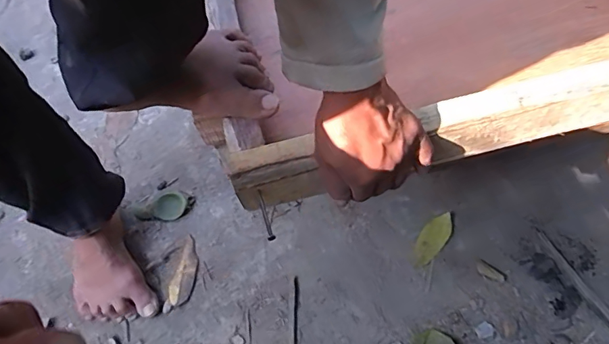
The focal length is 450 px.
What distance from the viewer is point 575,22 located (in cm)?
57.7

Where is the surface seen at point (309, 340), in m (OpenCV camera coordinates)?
(0.008, 0.262, 0.717)

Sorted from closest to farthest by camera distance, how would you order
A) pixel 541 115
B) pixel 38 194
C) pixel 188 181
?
pixel 541 115, pixel 38 194, pixel 188 181

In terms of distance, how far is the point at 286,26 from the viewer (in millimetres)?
358

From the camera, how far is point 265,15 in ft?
2.083

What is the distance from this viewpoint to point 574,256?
0.757 m

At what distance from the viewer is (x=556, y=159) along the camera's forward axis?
846 millimetres

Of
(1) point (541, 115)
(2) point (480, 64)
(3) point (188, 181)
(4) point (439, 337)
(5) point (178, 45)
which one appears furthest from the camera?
(3) point (188, 181)

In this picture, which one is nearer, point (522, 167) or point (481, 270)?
point (481, 270)

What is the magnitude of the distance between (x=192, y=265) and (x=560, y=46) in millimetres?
651

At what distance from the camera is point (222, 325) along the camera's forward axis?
739 mm

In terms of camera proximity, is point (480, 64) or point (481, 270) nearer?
point (480, 64)

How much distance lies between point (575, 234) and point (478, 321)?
245 millimetres

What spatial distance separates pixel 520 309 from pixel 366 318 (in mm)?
247

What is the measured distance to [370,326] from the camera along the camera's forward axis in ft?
2.368

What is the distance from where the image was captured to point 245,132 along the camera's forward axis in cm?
46.9

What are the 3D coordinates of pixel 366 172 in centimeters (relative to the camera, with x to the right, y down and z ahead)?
(5.7, 0.0, 41.4)

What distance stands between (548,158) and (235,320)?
0.647 meters

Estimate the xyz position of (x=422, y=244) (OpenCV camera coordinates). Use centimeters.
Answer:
(20.5, 12.6, 78.5)

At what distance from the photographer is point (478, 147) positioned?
491 mm

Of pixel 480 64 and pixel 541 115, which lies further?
pixel 480 64

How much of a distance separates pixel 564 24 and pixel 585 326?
0.461m

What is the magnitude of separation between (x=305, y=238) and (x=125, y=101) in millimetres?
451
